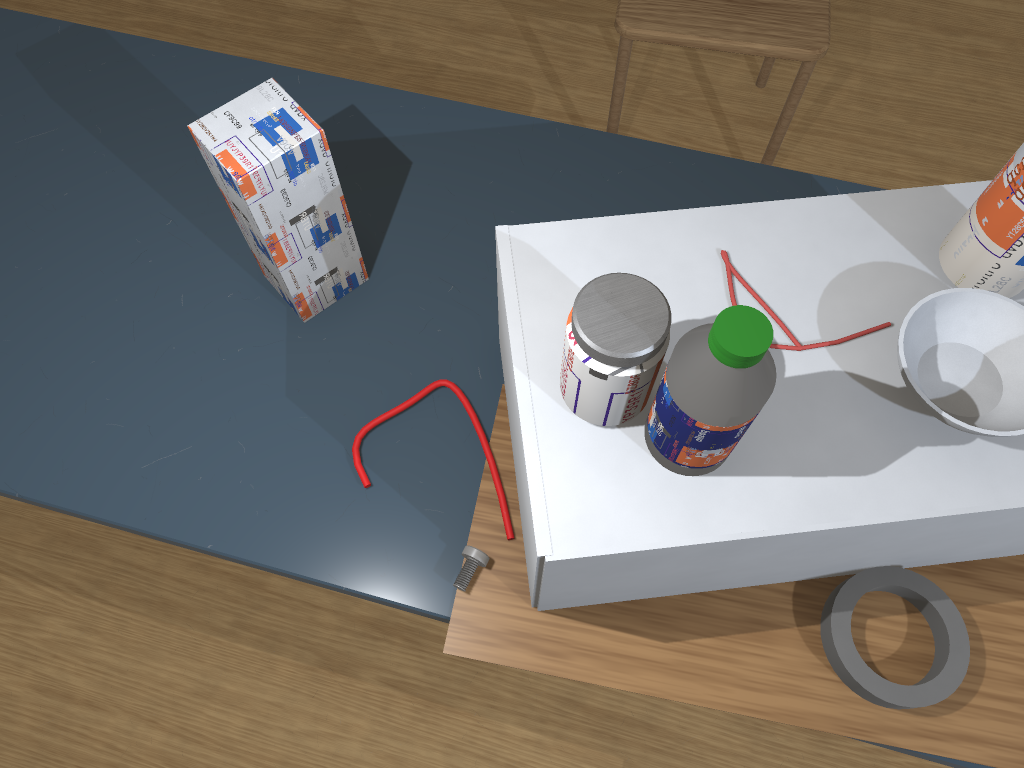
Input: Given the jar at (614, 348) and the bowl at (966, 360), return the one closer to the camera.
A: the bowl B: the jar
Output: B: the jar
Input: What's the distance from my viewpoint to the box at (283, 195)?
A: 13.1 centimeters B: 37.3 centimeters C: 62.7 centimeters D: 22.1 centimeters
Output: C: 62.7 centimeters
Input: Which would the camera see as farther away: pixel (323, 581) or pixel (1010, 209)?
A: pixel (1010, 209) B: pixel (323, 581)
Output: B: pixel (323, 581)
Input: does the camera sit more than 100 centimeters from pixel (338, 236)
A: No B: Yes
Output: A: No
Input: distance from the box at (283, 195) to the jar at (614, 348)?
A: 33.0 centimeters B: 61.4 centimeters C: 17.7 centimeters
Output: A: 33.0 centimeters
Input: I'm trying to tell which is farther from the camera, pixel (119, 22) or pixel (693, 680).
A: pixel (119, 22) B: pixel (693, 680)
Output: A: pixel (119, 22)
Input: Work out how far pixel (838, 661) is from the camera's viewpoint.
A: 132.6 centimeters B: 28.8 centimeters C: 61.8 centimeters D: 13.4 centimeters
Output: C: 61.8 centimeters
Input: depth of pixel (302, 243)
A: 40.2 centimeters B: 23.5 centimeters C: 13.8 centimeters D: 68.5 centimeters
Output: D: 68.5 centimeters
